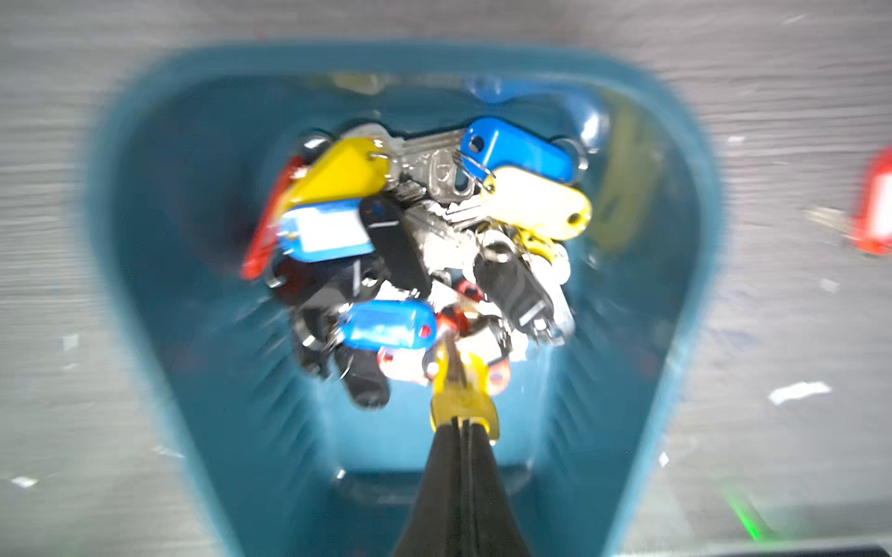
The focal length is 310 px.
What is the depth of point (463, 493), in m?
0.07
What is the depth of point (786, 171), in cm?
14.2
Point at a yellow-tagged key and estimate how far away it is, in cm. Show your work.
Position in the image: (521, 198)
Opposite edges: (483, 185), (587, 224)
Size in the image = sqrt((587 - 483)**2 + (224 - 185)**2) = 111 px
Real size ~ 4.7 cm
Distance from the camera = focal length * real size / size in the image = 310 * 4.7 / 111 = 13.1 cm
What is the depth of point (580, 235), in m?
0.14
